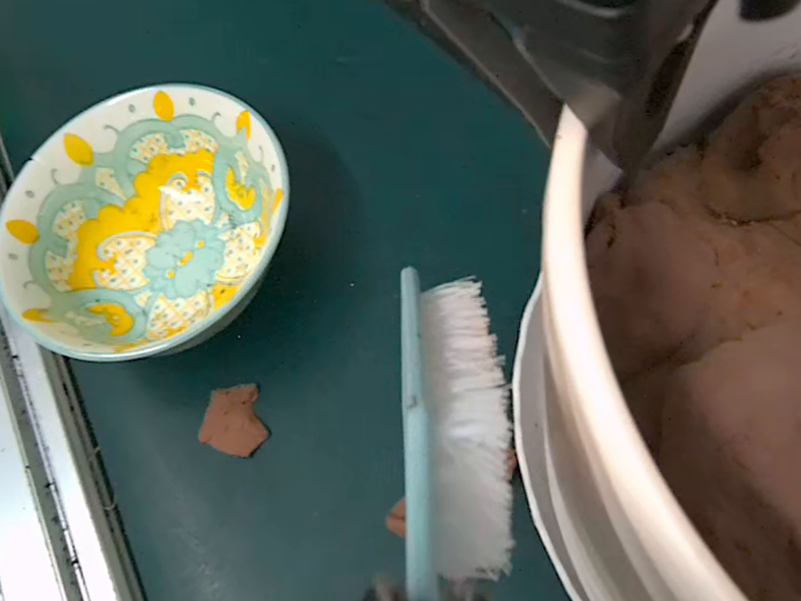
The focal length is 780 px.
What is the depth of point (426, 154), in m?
0.391
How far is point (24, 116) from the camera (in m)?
0.440
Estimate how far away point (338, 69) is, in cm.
42.6
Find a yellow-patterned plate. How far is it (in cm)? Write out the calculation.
Location: (149, 203)
Opposite edges: (25, 165), (258, 281)
Size in pixels = √((258 − 25)² + (281 − 165)²) = 260 px
Real size ≈ 11.8 cm
Depth = focal length × real size ÷ size in pixels = 780 × 11.8 ÷ 260 = 35.4 cm
